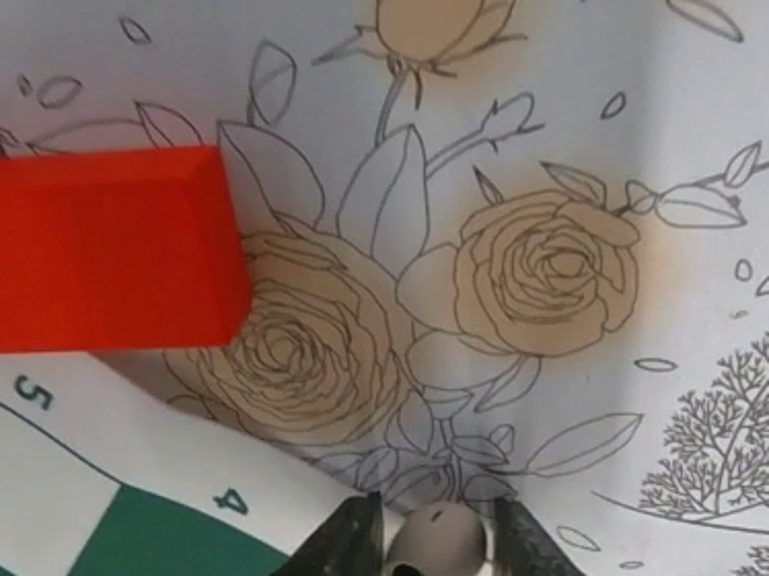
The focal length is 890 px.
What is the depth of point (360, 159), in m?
0.117
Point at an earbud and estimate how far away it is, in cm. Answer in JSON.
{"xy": [438, 548], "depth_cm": 14.2}
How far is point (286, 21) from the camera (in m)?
0.108
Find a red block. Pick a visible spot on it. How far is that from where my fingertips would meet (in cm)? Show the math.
Where the fingertips would meet: pixel (433, 516), depth ≈ 14.9 cm
Red block: pixel (58, 252), depth ≈ 11.4 cm
Forward = object depth − fingertip depth = 11.4 − 14.9 = -3.5 cm
Right of the fingertips ≈ -4.8 cm
Down from the fingertips ≈ -3.8 cm
Straight-line distance = √(forward² + right² + down²) = √((-3.5)² + (-4.8)² + (-3.8)²) = 7.1 cm
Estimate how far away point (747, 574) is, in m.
0.155
